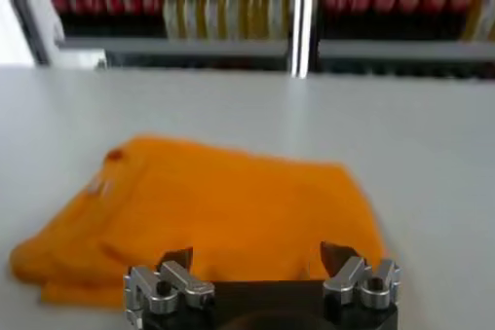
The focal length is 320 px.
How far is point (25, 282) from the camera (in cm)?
26.5
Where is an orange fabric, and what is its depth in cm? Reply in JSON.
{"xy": [179, 194], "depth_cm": 33.4}
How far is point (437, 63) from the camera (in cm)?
122.9
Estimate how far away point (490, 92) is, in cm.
52.0
